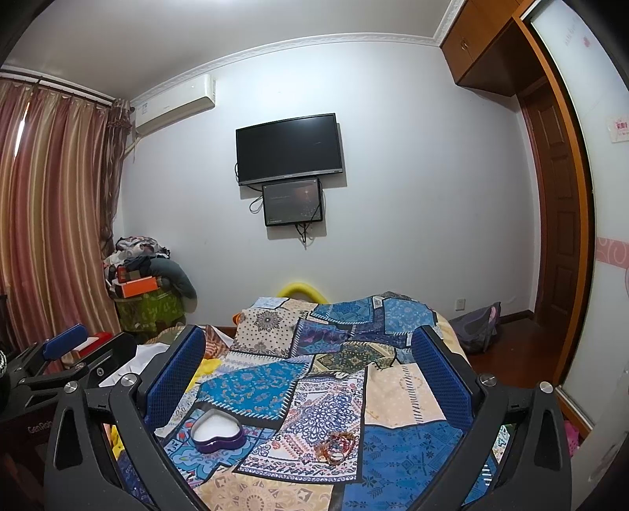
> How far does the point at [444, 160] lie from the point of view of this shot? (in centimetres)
145.7 cm
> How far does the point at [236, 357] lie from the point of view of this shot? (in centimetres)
77.7 cm
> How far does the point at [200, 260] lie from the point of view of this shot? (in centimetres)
181.8 cm
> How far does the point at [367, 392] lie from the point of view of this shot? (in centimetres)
41.8 cm
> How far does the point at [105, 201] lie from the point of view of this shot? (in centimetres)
159.4 cm
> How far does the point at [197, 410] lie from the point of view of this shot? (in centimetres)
41.1 cm
